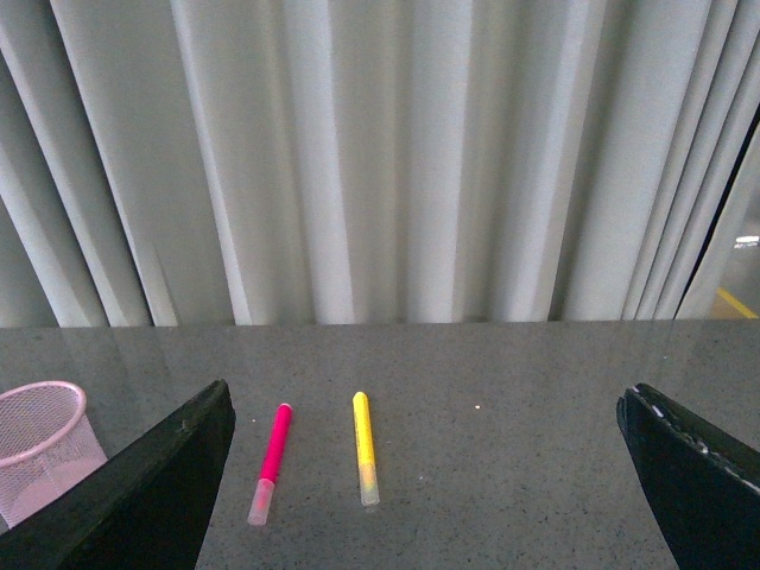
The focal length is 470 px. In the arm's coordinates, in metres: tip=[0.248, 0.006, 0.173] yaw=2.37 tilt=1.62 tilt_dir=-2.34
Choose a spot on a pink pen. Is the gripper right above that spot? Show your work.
Pink pen: pixel (270, 468)
Spot straight below the gripper: below the image
Offset right in the image ≈ -0.118 m
Offset up in the image ≈ 0.231 m
Image right, in the arm's axes = (cos(yaw), sin(yaw)) = (cos(2.37), sin(2.37)) = (-0.717, 0.697)
Image up, in the arm's axes = (-sin(yaw), cos(yaw)) = (-0.697, -0.717)
Move = offset right × image right + offset up × image up = -0.118 × (-0.717, 0.697) + 0.231 × (-0.697, -0.717) = (-0.076, -0.248) m
Goal = tip + move = (0.248, 0.006) + (-0.076, -0.248) = (0.172, -0.242) m
Distance to move = √((-0.076)² + (-0.248)²) = 0.259 m
Lined up (within 0.02 m)? 0.259 ≥ 0.02, so no
